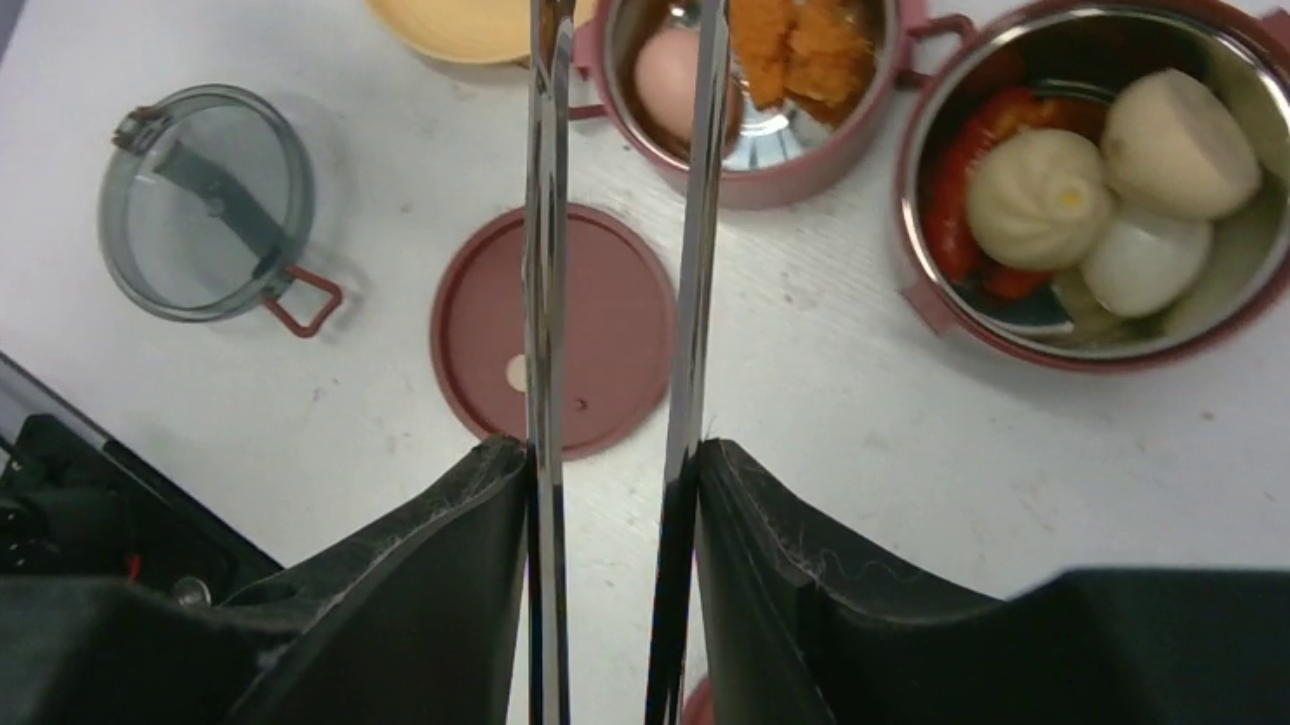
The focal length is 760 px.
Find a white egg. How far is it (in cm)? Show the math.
Pixel: (1148, 254)
Edges: (1104, 229), (1189, 287)
Apparent span = √((1189 - 1104)² + (287 - 229)²) = 103 px
Real span ≈ 4.2 cm
Depth = focal length × real span / apparent span = 760 × 4.2 / 103 = 31.0 cm
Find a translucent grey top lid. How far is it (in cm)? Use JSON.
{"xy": [207, 185], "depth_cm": 49.1}
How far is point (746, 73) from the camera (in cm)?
38.6
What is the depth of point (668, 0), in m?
0.391
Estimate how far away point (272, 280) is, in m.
0.434
